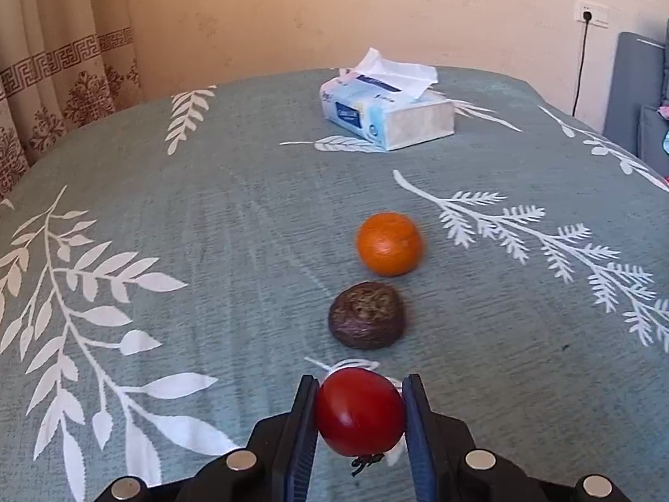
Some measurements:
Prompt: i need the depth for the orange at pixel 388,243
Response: ~22.3 cm.

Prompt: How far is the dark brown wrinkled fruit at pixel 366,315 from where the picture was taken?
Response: ~19.1 cm.

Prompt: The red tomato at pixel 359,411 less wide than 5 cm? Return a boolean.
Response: True

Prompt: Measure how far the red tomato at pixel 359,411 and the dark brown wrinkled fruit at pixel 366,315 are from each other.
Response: ~8.8 cm.

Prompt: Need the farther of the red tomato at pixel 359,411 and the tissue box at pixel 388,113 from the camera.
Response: The tissue box.

